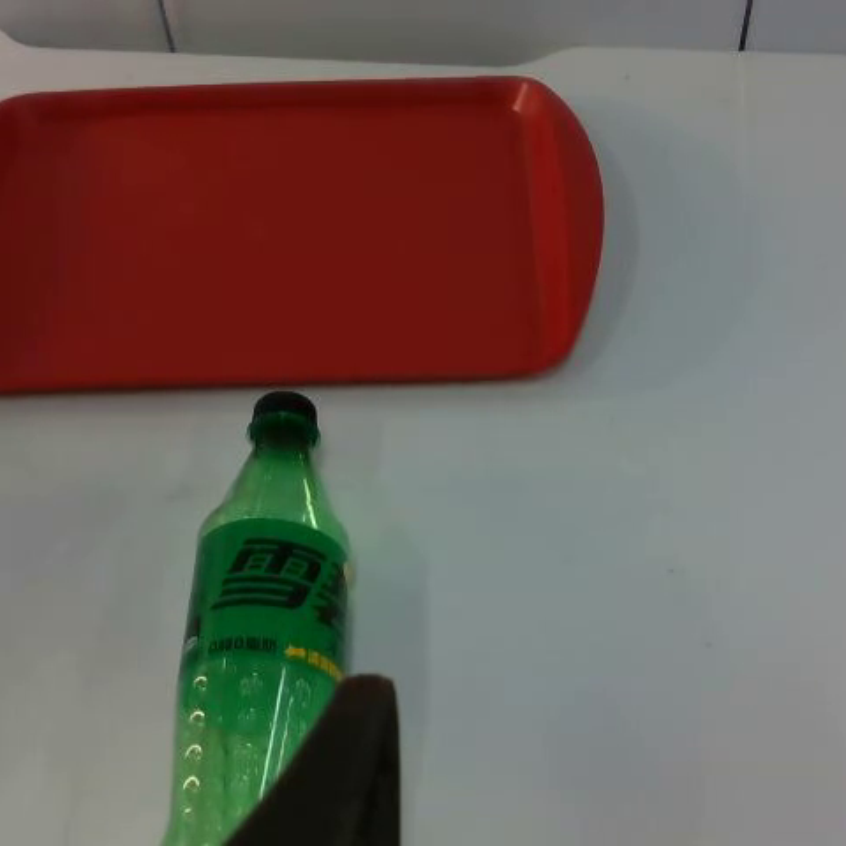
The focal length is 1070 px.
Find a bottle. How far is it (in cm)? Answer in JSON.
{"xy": [265, 638], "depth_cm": 37.7}
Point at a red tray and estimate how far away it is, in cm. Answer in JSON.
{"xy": [312, 230], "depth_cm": 61.5}
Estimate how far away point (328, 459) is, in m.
0.506
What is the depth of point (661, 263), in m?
0.587
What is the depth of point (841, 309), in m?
0.557
